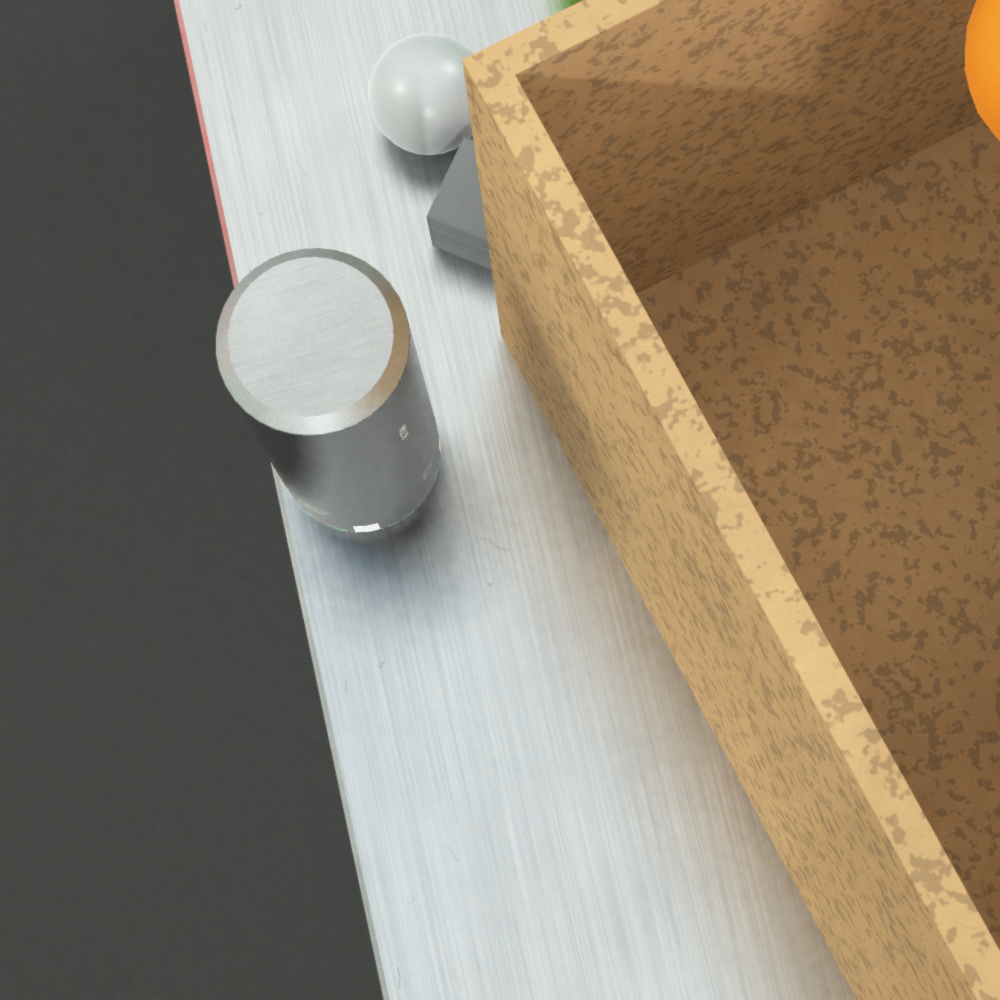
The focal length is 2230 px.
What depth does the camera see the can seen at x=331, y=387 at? The depth is 59.9 centimetres.
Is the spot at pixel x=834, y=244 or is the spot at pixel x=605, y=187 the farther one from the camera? The spot at pixel x=834, y=244 is further away.
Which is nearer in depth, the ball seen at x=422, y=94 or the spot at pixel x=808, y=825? Looks like the spot at pixel x=808, y=825.
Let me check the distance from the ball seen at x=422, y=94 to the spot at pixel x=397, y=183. Close to 4.3 centimetres.
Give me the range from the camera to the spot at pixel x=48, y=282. Roughly 153.1 centimetres from the viewpoint.
